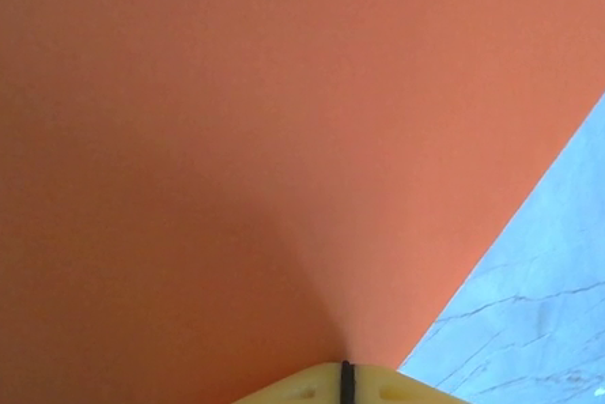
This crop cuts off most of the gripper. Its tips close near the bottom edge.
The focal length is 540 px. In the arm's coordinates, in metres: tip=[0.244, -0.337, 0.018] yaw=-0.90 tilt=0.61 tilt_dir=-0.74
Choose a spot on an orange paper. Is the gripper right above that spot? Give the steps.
Orange paper: pixel (189, 110)
Going straight down, the gripper lands at: (341, 389)
Gap right in the image ≈ -0.022 m
Gap up in the image ≈ 0.052 m
Image right, in the arm's axes = (cos(yaw), sin(yaw)) = (cos(-0.90), sin(-0.90)) = (0.622, -0.783)
Image up, in the arm's axes = (-sin(yaw), cos(yaw)) = (0.783, 0.622)
Move = gap right × image right + gap up × image up = -0.022 × (0.622, -0.783) + 0.052 × (0.783, 0.622) = (0.027, 0.050) m
Target = tip + move = (0.244, -0.337) + (0.027, 0.050) = (0.271, -0.287) m
Length of the move = √(0.027² + 0.050²) = 0.057 m
Lined up (within 0.02 m)? 0.057 ≥ 0.02, so no
